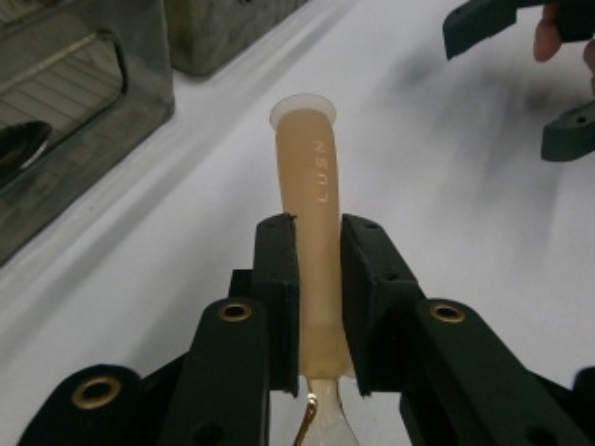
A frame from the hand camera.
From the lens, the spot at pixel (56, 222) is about 16.2 cm away.
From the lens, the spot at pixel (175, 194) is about 18.0 cm away.
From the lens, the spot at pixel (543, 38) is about 21.4 cm away.
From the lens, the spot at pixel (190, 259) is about 16.4 cm away.
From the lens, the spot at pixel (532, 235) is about 20.1 cm away.
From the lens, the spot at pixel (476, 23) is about 21.4 cm away.
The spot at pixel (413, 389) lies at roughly 7.2 cm from the camera.
